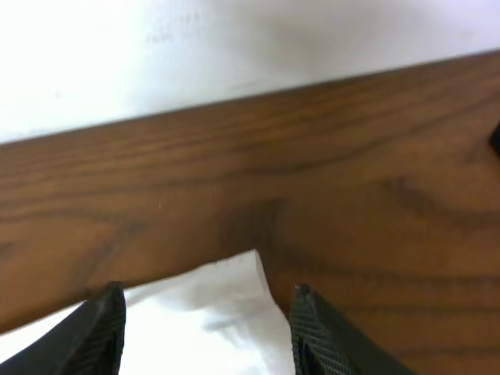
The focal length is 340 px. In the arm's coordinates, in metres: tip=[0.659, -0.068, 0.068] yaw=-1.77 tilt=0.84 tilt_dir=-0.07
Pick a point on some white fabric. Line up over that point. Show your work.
White fabric: pixel (207, 327)
Where the gripper would land: (229, 317)
Offset right in the picture ≈ -0.010 m
Offset up in the picture ≈ -0.005 m
Picture right, in the arm's axes = (cos(yaw), sin(yaw)) = (cos(-1.77), sin(-1.77)) = (-0.198, -0.980)
Picture up, in the arm's axes = (-sin(yaw), cos(yaw)) = (0.980, -0.198)
Move = offset right × picture right + offset up × picture up = -0.010 × (-0.198, -0.980) + (-0.005) × (0.980, -0.198) = (-0.003, 0.011) m
New position = tip + move = (0.659, -0.068) + (-0.003, 0.011) = (0.656, -0.057) m
Length of the move = √((-0.003)² + 0.011²) = 0.011 m
Lined up before the move (within 0.02 m)? 0.011 < 0.02, so yes
